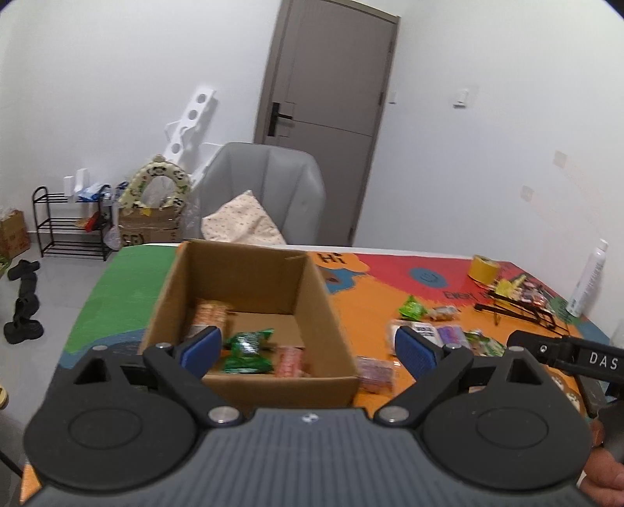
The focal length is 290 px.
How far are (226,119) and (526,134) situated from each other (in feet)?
5.52

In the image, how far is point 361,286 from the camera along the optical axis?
1.726 ft

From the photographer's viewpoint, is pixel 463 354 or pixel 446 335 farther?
pixel 446 335

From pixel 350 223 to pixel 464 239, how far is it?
1.16 m

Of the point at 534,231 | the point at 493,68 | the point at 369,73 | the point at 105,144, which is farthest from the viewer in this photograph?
the point at 369,73

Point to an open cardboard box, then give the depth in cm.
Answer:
(250, 269), 36.1 cm

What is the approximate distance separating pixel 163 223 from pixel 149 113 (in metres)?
0.76

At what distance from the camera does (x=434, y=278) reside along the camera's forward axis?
0.61 m

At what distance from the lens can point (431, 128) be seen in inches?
54.86

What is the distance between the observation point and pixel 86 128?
4.560 ft

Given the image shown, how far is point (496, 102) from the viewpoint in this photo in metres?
0.94

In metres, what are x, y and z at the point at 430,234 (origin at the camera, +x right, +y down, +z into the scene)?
(0.628, -0.139, 1.431)

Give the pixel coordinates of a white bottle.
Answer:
(589, 279)

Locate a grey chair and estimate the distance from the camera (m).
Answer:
[265, 191], 1.116 m

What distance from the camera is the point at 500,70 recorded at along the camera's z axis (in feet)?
2.84

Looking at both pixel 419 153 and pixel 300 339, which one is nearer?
pixel 300 339

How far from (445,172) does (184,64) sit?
5.548 ft

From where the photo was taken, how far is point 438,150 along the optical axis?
1355 millimetres

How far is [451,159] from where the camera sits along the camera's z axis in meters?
1.26

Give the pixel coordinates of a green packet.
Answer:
(248, 351)

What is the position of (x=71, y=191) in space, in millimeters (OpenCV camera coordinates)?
(-1536, -446, 1374)
